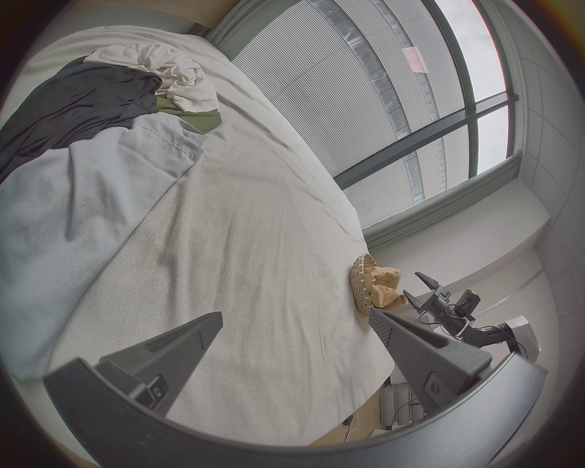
<question>Guess how far the spot at pixel (288, 257) is from the lens. Measure in millimetres. Use a full sentence.</question>
<answer>The camera is separated from the spot at pixel (288, 257) by 339 mm.</answer>
<question>Depth reading at the spot at pixel (358, 162)? Measure in millimetres. Use a full sentence.</question>
<answer>From where the picture was taken, the spot at pixel (358, 162) is about 1327 mm away.</answer>
<question>Checking: how far is the spot at pixel (377, 282) from my camera right now? Measure in millimetres. Use a full sentence.</question>
<answer>Measured from the camera, the spot at pixel (377, 282) is 510 mm away.</answer>
<question>Give me the depth of the spot at pixel (407, 200). Measure in millimetres. Use a full sentence.</question>
<answer>The depth of the spot at pixel (407, 200) is 1493 mm.</answer>
<question>Could you figure out which of the spot at pixel (394, 177) and the spot at pixel (244, 242) is farther away? Use a full sentence.</question>
<answer>Of the spot at pixel (394, 177) and the spot at pixel (244, 242), the more remote from the camera is the spot at pixel (394, 177).</answer>
